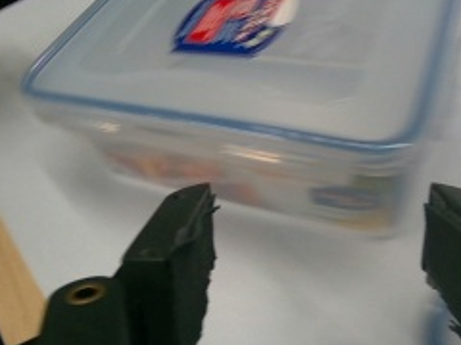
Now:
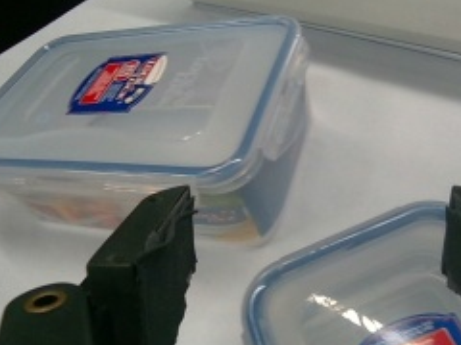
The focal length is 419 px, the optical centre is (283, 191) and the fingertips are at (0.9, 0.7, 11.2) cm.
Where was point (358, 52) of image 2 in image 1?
out of view
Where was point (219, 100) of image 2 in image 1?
[370, 59]
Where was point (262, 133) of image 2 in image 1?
[434, 109]
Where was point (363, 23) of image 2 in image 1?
out of view
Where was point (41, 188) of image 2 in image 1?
[134, 139]
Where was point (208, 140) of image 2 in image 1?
[359, 109]
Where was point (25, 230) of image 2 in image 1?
[97, 182]
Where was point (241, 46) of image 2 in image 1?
out of view
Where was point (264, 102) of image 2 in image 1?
[435, 71]
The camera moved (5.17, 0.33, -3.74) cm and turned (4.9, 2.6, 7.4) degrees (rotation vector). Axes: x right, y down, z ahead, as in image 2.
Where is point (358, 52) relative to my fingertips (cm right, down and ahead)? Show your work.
In image 1: out of view, so can't triangulate
Depth by eye ≈ 31.6 cm
Right of the camera = (x - centre x) × depth / focal length = (358 - 283) × 31.6 / 419 = 5.7 cm
Down from the camera = (y - centre y) × depth / focal length = (52 - 191) × 31.6 / 419 = -10.5 cm
From the fingertips = (right, down, depth) - fingertips = (5.7, -10.5, 31.6) - (0.9, 0.7, 11.2) = (4.8, -11.2, 20.4) cm
Between the fingers? no
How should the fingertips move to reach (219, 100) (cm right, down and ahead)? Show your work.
In image 1: (370, 59)
Lens distortion: small
Without the rotation = (370, 59) rotated by (-4.9, -2.6, -7.4) degrees = (334, 90)
Parallax in x = 334 - 219 = 115 px
Pixels from centre = 334 - 283 = 51 px
Depth = (focal length × move right - pixels from centre × move ahead) / parallax = (419 × 5.17 - 51 × (-3.74)) / 115 = (2166.23 - (-190.74)) / 115 = 2356.97 / 115 = 20.5 cm
Right of the camera = (x - centre x) × depth / focal length = (219 - 283) × 20.5 / 419 = -3.1 cm
Down from the camera = (y - centre y) × depth / focal length = (100 - 191) × 20.5 / 419 = -4.5 cm
From the fingertips = (right, down, depth) - fingertips = (-3.1, -4.5, 20.5) - (0.9, 0.7, 11.2) = (-4.0, -5.2, 9.3) cm
Between the fingers? no
